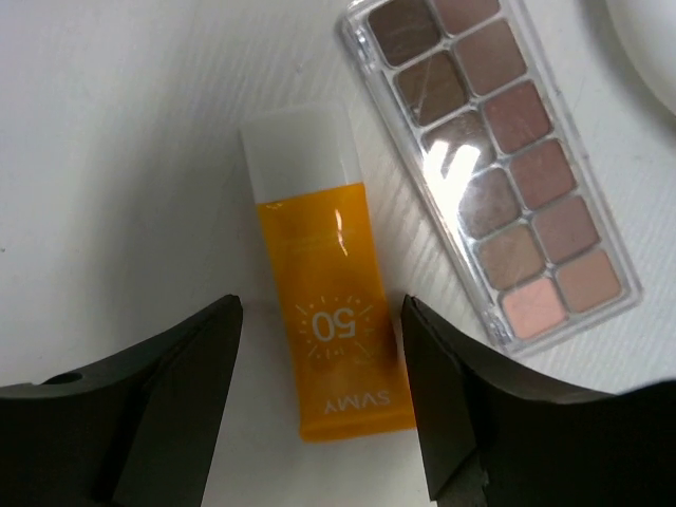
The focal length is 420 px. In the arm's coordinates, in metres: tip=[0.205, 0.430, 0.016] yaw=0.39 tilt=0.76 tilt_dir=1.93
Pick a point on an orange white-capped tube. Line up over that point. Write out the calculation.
Orange white-capped tube: pixel (322, 317)
Where the gripper would land: (320, 305)
Error right in the picture: about 0.000 m
Error up in the picture: about 0.000 m
Picture right, in the arm's axes = (cos(yaw), sin(yaw)) = (cos(0.39), sin(0.39)) = (0.925, 0.380)
Picture up, in the arm's axes = (-sin(yaw), cos(yaw)) = (-0.380, 0.925)
Move = error right * picture right + error up * picture up = 0.000 * (0.925, 0.380) + 0.000 * (-0.380, 0.925) = (0.000, 0.000) m
New position = tip + move = (0.205, 0.430) + (0.000, 0.000) = (0.205, 0.430) m
Length of the move = sqrt(0.000^2 + 0.000^2) = 0.000 m
Lined up before the move (within 0.02 m)? 0.000 < 0.02, so yes
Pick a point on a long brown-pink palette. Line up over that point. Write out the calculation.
Long brown-pink palette: pixel (495, 168)
Where the gripper would land: (320, 305)
Error right in the picture: about 0.058 m
Error up in the picture: about 0.049 m
Picture right, in the arm's axes = (cos(yaw), sin(yaw)) = (cos(0.39), sin(0.39)) = (0.925, 0.380)
Picture up, in the arm's axes = (-sin(yaw), cos(yaw)) = (-0.380, 0.925)
Move = error right * picture right + error up * picture up = 0.058 * (0.925, 0.380) + 0.049 * (-0.380, 0.925) = (0.035, 0.067) m
New position = tip + move = (0.205, 0.430) + (0.035, 0.067) = (0.240, 0.497) m
Length of the move = sqrt(0.035^2 + 0.067^2) = 0.076 m
Lined up before the move (within 0.02 m)? 0.076 >= 0.02, so no
